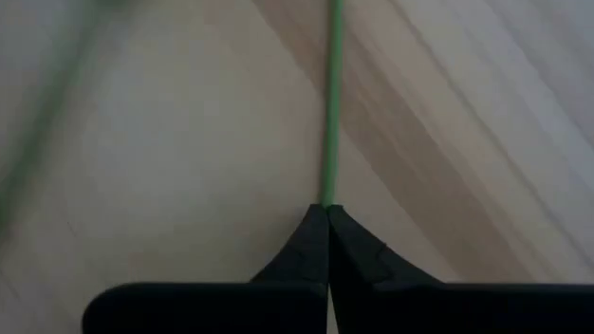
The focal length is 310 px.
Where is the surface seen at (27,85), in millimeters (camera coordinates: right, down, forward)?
(-90, -27, 102)

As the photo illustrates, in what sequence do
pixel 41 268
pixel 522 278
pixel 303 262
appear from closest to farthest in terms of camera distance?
pixel 303 262
pixel 41 268
pixel 522 278

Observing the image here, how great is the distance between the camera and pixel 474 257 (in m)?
0.116

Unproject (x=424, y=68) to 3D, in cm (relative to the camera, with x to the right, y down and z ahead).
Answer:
(5.1, -3.9, 12.3)

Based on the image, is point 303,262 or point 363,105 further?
point 363,105

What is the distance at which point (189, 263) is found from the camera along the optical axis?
0.103 metres

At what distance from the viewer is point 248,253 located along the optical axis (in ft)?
0.346

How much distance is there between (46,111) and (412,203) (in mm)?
132

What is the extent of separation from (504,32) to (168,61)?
0.137 meters

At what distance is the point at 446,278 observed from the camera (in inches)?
4.48

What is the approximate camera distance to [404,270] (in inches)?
2.45

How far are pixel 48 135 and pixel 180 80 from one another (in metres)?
0.047

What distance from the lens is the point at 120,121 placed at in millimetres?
105

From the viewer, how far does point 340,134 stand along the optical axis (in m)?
0.115

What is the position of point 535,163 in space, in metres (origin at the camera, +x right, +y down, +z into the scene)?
(0.098, -0.001, 0.124)

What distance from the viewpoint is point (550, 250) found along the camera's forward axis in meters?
0.121

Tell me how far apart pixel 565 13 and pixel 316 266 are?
16.2 centimetres

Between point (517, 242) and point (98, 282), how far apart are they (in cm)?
15.2

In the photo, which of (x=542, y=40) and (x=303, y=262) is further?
(x=542, y=40)

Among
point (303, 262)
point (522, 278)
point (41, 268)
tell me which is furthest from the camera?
point (522, 278)

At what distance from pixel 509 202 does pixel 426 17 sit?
0.082 m

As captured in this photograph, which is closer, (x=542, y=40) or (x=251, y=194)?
(x=251, y=194)

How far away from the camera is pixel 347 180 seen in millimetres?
113
